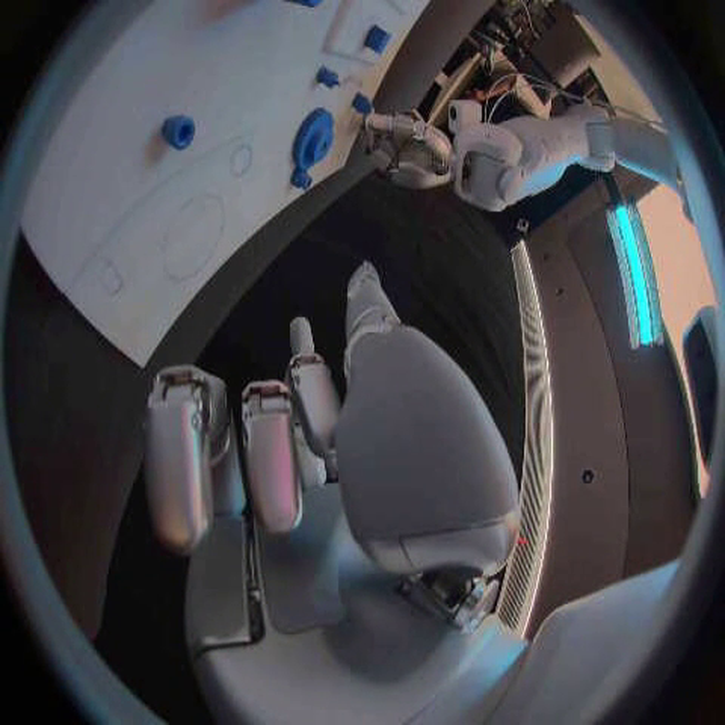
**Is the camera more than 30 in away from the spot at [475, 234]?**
yes

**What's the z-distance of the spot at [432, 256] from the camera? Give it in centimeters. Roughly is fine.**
106

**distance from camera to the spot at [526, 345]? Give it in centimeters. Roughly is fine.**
131

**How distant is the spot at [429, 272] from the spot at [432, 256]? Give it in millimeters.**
135

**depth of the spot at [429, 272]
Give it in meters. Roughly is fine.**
1.00

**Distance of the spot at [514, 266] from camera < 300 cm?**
yes

